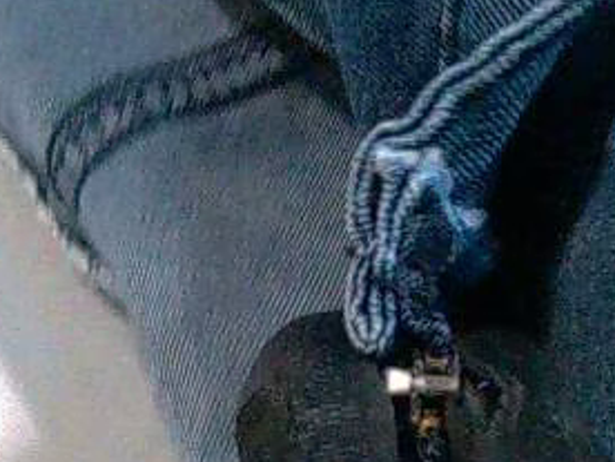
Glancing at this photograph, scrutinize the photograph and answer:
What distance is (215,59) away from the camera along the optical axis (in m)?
0.126

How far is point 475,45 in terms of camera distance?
0.283 ft

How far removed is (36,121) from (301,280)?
0.065m

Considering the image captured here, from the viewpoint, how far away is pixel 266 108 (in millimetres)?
120

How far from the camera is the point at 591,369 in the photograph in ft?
0.313

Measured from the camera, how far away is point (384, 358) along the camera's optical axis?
0.084 meters

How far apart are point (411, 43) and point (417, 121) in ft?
0.034

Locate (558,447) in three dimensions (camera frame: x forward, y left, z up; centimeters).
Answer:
(6.9, -2.0, -1.7)

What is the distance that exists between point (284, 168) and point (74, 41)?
0.050 meters

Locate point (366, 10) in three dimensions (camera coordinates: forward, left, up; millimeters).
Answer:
(91, -6, 22)

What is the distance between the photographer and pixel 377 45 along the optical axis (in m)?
0.091

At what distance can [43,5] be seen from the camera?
0.153 metres

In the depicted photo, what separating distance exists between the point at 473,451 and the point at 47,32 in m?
0.110

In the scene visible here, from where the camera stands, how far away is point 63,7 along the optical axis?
0.489 ft

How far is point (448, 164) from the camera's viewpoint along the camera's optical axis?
8.5cm

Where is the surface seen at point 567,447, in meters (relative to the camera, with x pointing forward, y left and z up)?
(0.070, -0.021, -0.017)

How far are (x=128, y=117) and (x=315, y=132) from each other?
0.115ft
